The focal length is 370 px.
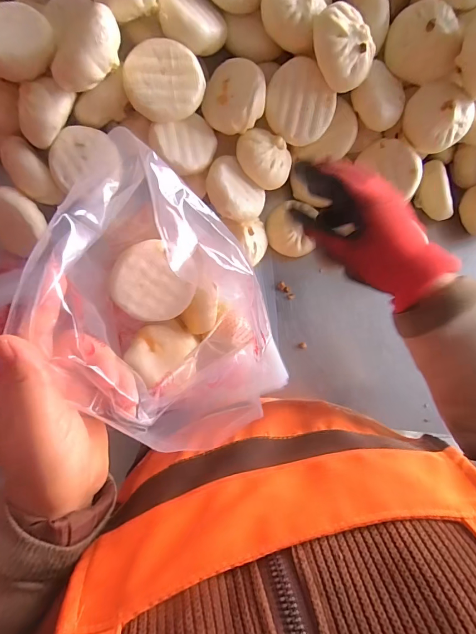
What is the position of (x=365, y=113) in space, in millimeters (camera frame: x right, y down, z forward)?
(147, -234, 418)

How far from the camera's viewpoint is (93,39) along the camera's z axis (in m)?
0.317

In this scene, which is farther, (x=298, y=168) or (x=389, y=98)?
(x=389, y=98)

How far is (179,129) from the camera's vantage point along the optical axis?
16.04 inches

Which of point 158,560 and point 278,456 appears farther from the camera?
point 278,456

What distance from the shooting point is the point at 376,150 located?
0.439 m

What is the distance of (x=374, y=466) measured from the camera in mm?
199

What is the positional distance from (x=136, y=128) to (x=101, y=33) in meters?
0.119

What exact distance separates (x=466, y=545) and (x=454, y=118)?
0.418 metres

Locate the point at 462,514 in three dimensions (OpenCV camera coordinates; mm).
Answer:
(106, 94, 171)

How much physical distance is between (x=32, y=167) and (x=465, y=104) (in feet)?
1.560

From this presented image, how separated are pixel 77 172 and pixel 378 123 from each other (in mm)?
343

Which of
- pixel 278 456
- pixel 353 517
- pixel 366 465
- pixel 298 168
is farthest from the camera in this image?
pixel 298 168

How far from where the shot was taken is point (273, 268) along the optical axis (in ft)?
1.630

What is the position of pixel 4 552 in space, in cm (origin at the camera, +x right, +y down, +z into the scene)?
(-11.3, 11.4, 17.8)

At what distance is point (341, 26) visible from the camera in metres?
0.346

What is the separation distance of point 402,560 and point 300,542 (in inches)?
1.69

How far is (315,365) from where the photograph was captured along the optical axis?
1.618ft

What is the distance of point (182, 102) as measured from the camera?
1.230 feet

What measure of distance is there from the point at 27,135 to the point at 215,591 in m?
0.434

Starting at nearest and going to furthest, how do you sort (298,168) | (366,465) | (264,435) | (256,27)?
(366,465), (264,435), (298,168), (256,27)

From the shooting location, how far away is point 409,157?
1.388 ft

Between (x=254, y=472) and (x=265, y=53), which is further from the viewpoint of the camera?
(x=265, y=53)
